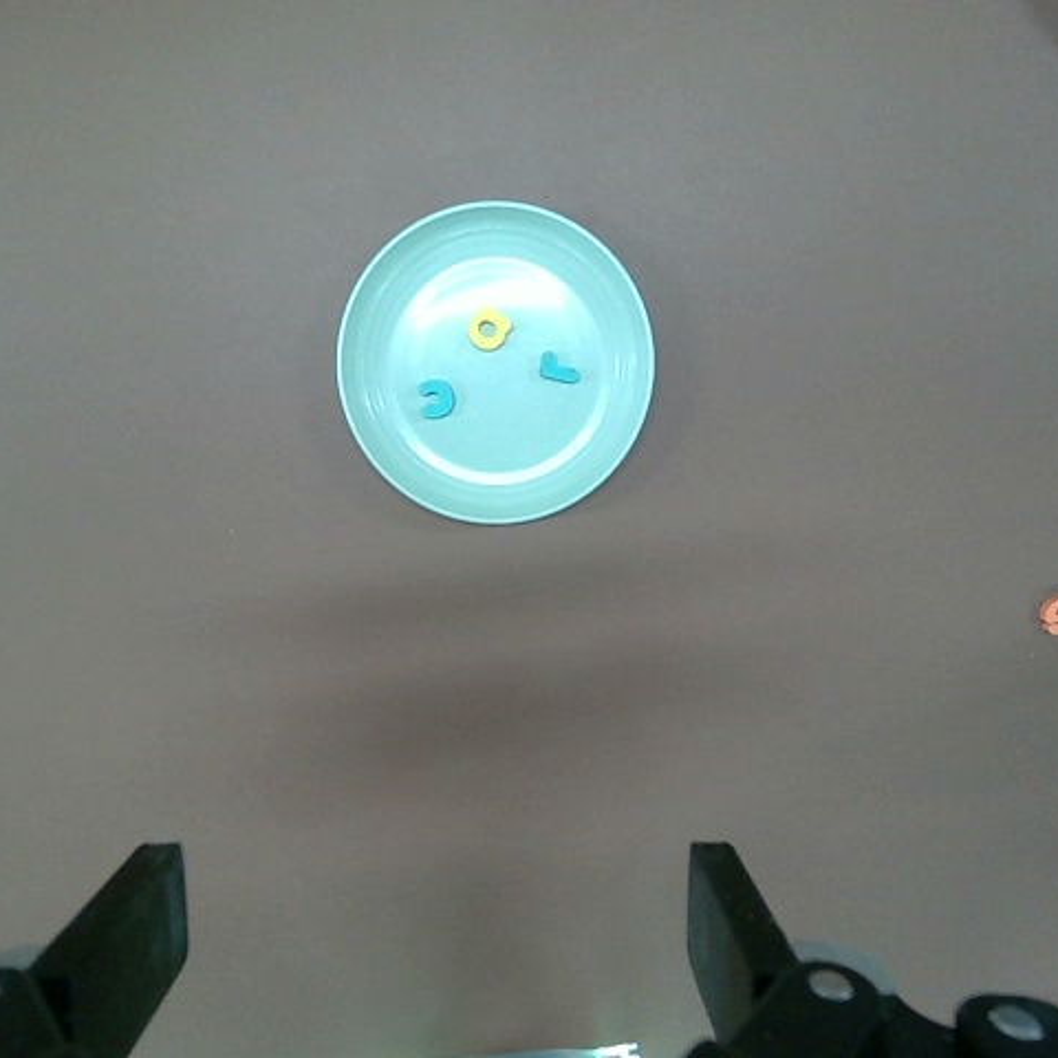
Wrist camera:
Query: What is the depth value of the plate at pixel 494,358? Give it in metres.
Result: It's 0.549 metres away.
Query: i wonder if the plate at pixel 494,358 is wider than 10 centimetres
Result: Yes
